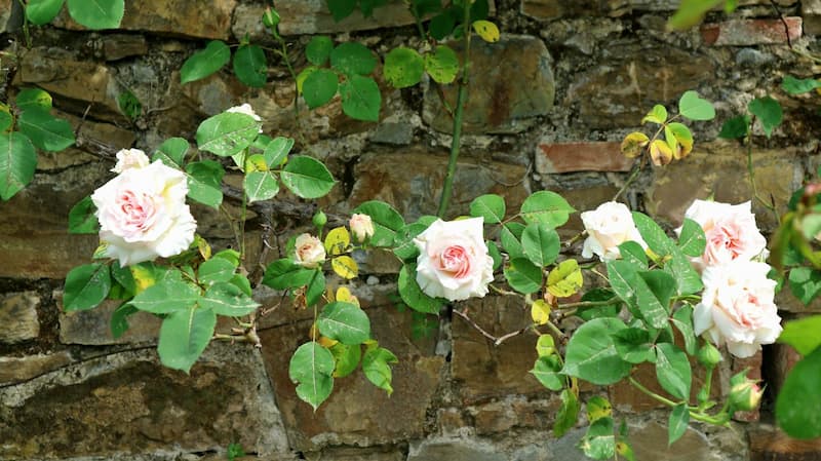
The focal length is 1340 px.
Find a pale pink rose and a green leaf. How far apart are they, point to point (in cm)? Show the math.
Pale pink rose: pixel (145, 214), depth ≈ 116.3 cm
Green leaf: pixel (596, 353), depth ≈ 114.4 cm
Offset in the image plane ≈ 40.6 cm
Depth offset = 116.3 - 114.4 = 1.9 cm
Distance = √(offset in the image plane² + depth offset²) = √(40.6² + 1.9²) = 40.6 cm
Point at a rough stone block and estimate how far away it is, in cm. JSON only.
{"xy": [428, 179], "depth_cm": 146.2}
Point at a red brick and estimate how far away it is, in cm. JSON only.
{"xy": [750, 32], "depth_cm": 146.3}
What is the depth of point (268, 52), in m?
1.441
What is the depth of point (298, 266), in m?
1.258
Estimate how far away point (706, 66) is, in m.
1.468
